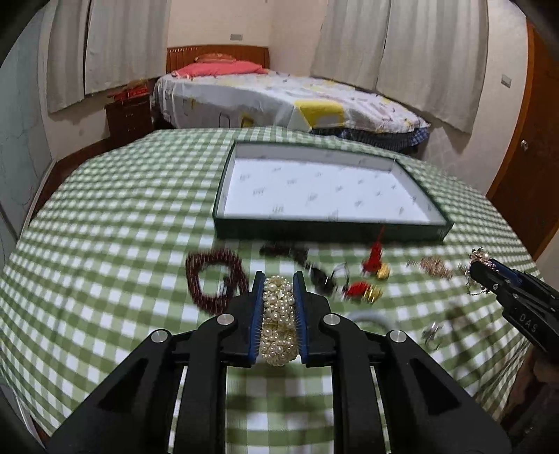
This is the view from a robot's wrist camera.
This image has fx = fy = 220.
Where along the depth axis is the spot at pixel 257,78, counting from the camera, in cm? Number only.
131.0
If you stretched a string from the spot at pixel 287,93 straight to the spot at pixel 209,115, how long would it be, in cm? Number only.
45.3
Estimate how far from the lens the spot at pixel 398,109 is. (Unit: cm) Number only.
121.4
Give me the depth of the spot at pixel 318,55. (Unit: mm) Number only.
1698
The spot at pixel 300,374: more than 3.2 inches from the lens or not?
yes
